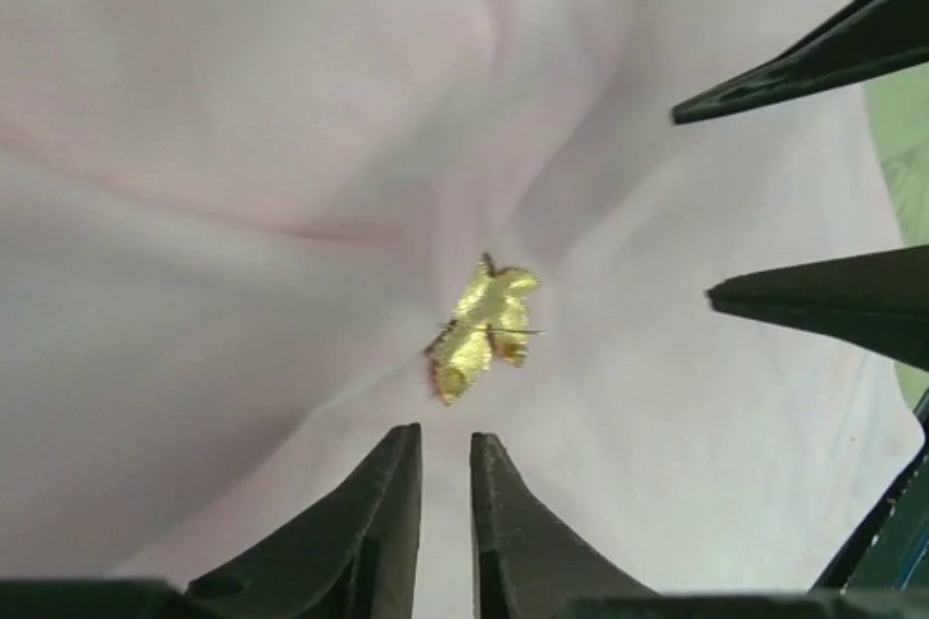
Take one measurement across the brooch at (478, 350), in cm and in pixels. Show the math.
Real size: about 4.8 cm
Edge pixels: (447, 403), (526, 270)
Size in pixels = sqrt((526 - 447)^2 + (403 - 270)^2) = 155 px
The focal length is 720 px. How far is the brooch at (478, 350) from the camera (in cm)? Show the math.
Distance = focal length * real size / size in pixels = 720 * 4.8 / 155 = 22.3 cm
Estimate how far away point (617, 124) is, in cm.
23.8
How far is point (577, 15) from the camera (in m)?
0.22
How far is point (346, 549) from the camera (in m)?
0.08
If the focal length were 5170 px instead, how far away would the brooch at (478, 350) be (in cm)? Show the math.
Distance = focal length * real size / size in pixels = 5170 * 4.8 / 155 = 160.1 cm
